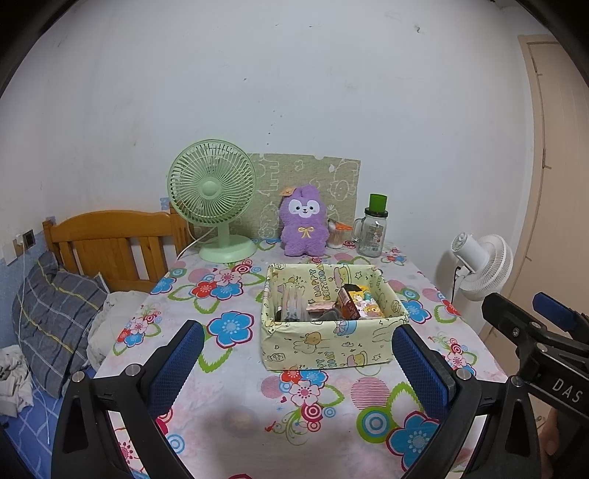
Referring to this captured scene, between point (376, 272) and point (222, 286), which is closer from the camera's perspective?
point (376, 272)

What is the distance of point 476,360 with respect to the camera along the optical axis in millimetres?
283

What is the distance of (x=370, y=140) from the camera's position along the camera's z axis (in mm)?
648

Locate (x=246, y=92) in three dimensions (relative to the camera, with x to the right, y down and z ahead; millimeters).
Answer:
(-155, -513, 557)

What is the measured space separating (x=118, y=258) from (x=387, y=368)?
3.237 ft

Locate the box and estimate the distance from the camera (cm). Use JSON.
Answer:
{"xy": [331, 346], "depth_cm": 27.3}

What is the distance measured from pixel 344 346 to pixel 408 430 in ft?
0.496

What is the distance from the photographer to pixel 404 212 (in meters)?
0.761

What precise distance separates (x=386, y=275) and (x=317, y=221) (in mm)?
246

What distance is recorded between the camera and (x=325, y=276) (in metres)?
0.399

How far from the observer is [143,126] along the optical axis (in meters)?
0.553

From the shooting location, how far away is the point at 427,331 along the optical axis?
0.369 m

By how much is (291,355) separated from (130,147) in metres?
0.839

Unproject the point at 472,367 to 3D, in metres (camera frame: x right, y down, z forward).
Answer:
(0.308, 0.193, 0.272)

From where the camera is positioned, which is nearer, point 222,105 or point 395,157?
point 222,105

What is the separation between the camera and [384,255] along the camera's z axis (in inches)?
26.90

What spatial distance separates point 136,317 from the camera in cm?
36.0

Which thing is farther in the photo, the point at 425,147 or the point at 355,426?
the point at 425,147
